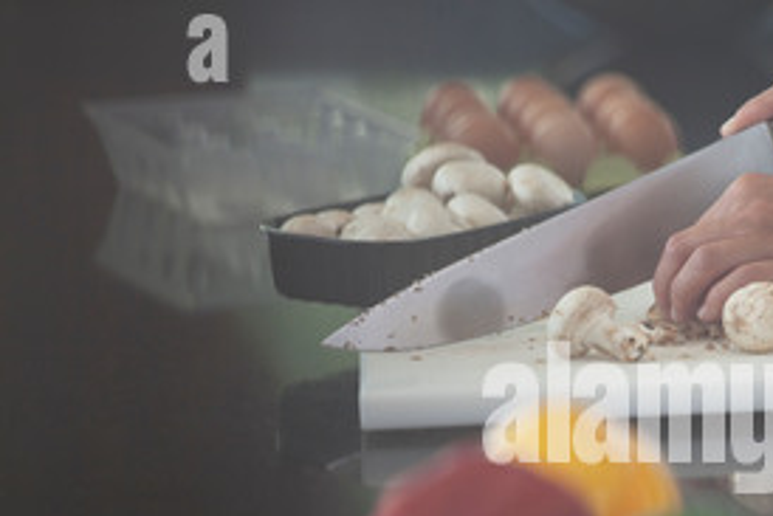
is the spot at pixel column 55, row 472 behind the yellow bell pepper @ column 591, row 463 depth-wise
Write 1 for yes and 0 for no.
1
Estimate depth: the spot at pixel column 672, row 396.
~1.6 metres
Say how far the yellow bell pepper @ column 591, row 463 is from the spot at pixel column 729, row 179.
~0.6 metres
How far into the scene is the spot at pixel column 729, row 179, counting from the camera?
~1.9 metres
